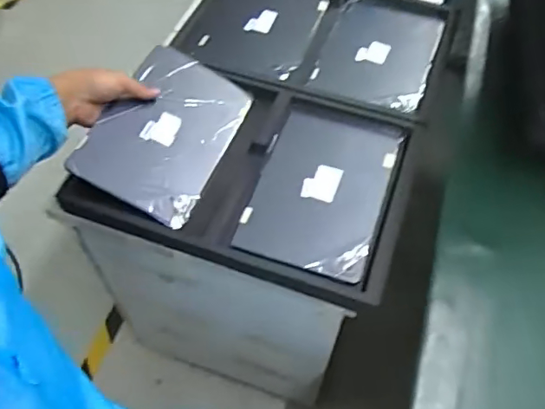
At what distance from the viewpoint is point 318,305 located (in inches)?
24.82

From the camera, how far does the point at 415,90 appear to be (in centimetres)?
76.0

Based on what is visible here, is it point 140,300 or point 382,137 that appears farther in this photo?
point 140,300

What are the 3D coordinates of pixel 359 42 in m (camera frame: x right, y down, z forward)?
(0.140, -0.262, 0.823)

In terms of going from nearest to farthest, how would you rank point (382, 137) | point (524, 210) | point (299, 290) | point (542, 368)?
point (542, 368) < point (524, 210) < point (299, 290) < point (382, 137)

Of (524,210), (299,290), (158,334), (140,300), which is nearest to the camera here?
(524,210)

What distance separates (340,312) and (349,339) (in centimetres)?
47.4

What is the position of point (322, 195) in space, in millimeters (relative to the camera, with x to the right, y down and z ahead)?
(66, -12, 670)

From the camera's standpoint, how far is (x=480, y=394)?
17.32 inches

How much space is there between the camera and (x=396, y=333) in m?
1.03

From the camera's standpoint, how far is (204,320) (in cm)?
84.4

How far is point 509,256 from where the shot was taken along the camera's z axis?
50.7cm

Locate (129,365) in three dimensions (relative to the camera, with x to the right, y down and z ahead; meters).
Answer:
(-0.318, 0.358, 1.136)

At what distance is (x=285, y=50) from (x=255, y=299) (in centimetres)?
39.2

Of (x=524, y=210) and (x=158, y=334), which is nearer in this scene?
(x=524, y=210)

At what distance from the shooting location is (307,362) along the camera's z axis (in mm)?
821

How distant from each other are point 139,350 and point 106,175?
63.6 cm

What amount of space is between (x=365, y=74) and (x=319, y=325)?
384 millimetres

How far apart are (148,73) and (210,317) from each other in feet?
1.28

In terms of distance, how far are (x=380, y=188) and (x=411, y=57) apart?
248 millimetres

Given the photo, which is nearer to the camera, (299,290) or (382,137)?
(299,290)

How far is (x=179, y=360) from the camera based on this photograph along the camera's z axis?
1092 millimetres

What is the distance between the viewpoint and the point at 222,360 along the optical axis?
100.9 cm
